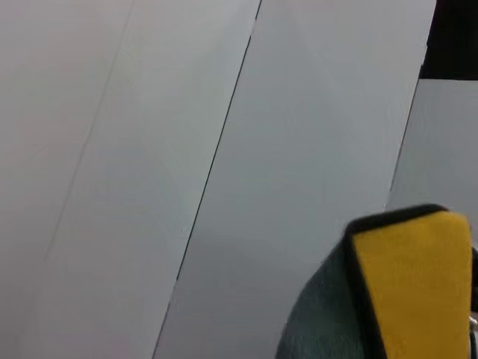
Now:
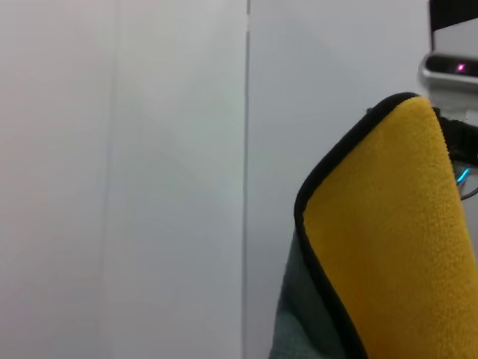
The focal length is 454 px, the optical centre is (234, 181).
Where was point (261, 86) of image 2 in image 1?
[245, 96]
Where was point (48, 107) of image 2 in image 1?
[41, 87]
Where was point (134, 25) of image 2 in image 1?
[142, 17]
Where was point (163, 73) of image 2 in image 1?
[158, 68]
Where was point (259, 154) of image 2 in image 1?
[227, 161]
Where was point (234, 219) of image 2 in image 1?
[187, 217]
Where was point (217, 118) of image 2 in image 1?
[197, 119]
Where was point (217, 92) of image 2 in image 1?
[203, 94]
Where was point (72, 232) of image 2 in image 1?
[35, 211]
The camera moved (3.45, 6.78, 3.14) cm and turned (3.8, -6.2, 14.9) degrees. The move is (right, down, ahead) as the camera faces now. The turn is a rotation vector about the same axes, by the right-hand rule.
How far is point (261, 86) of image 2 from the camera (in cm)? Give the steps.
Match in image 1: (245, 96)
Lens distortion: small
Corrected for the turn = (245, 96) rotated by (-3.8, 6.2, -14.9) degrees = (275, 120)
Disparity in y = 120 - 86 = 34 px
Pixels from centre = 120 - 181 = -61 px
Depth = (focal length × move down - pixels from centre × move ahead) / disparity = (454 × 6.78 - (-61) × 3.14) / 34 = (3078.12 - (-191.54)) / 34 = 3269.66 / 34 = 96.2 cm
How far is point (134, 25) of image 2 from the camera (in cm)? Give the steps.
Match in image 1: (142, 17)
Lens distortion: small
Corrected for the turn = (142, 17) rotated by (-3.8, 6.2, -14.9) degrees = (160, 74)
Disparity in y = 74 - 25 = 49 px
Pixels from centre = 74 - 181 = -107 px
Depth = (focal length × move down - pixels from centre × move ahead) / disparity = (454 × 6.78 - (-107) × 3.14) / 49 = (3078.12 - (-335.98)) / 49 = 3414.1 / 49 = 69.7 cm
